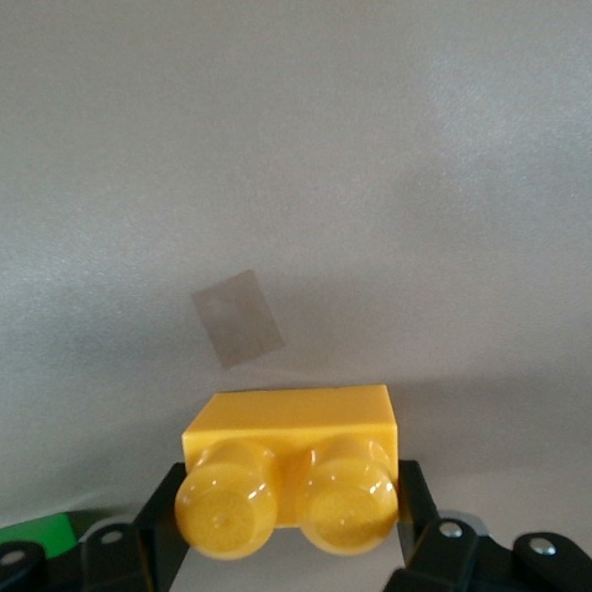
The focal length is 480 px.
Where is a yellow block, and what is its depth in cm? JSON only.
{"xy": [280, 459], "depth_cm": 13.7}
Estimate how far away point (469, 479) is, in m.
0.176
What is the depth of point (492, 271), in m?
0.166
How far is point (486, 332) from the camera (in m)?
0.169
